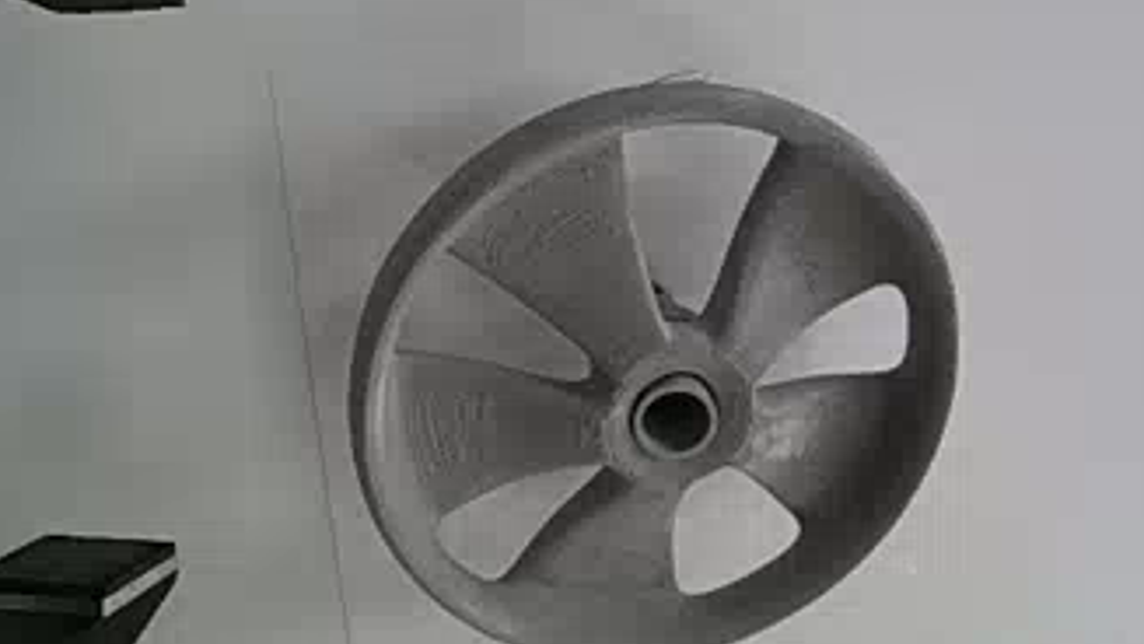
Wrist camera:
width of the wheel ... 27.2 cm.
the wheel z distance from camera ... 34.4 cm.
